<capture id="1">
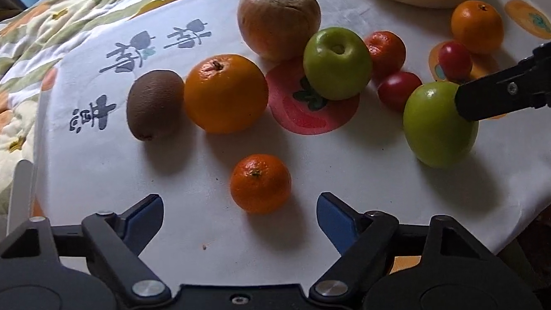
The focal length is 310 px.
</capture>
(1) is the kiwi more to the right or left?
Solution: left
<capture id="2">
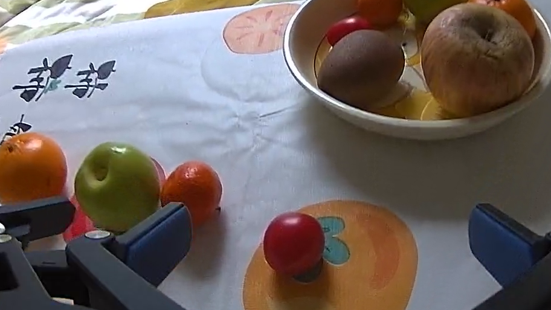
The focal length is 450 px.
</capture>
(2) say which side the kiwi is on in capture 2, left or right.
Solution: right
